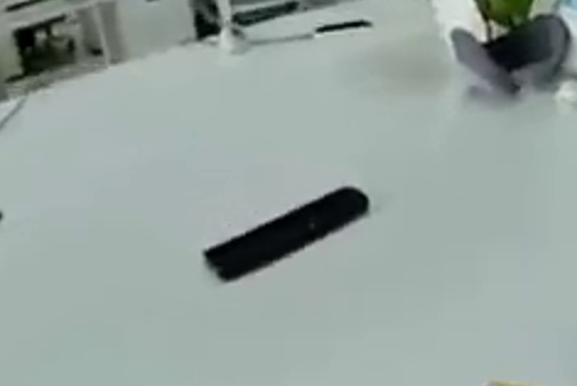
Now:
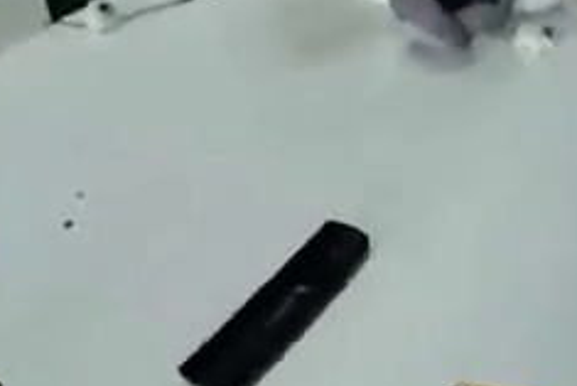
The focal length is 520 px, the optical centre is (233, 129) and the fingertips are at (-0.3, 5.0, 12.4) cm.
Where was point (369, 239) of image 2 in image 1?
[370, 201]
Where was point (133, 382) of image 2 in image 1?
[174, 285]
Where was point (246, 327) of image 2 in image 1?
[262, 237]
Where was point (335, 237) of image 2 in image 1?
[345, 195]
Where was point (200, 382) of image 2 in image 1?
[219, 264]
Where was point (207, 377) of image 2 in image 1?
[225, 261]
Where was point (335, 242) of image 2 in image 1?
[343, 198]
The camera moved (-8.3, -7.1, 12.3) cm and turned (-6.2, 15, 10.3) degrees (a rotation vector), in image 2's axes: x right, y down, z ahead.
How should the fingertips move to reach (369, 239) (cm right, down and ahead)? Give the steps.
In image 1: (370, 201)
Lens distortion: small
Without the rotation = (370, 201) rotated by (6.2, -15, -10.3) degrees = (236, 130)
Parallax in x = 236 - 369 = -133 px
Pixels from centre = 236 - 233 = 3 px
Depth = (focal length · move right - pixels from centre · move ahead) / parallax = (520 · (-8.3) - 3 · 12.3) / (-133) = (-4316 - 36.9) / (-133) = -4352.9 / (-133) = 32.7 cm
Right of the camera ≈ 8.9 cm
Down from the camera ≈ 7.2 cm
From the fingertips = (right, down, depth) - fingertips = (8.9, 7.2, 32.7) - (-0.3, 5.0, 12.4) = (9.2, 2.2, 20.3) cm
Between the fingers? no
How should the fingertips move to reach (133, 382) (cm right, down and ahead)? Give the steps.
In image 1: (174, 285)
Lens distortion: too large to triangulate
Depth by eye ≈ 28.9 cm
Right of the camera ≈ -6.1 cm
Down from the camera ≈ 15.5 cm
From the fingertips = (right, down, depth) - fingertips = (-6.1, 15.5, 28.9) - (-0.3, 5.0, 12.4) = (-5.8, 10.5, 16.5) cm
Between the fingers? no
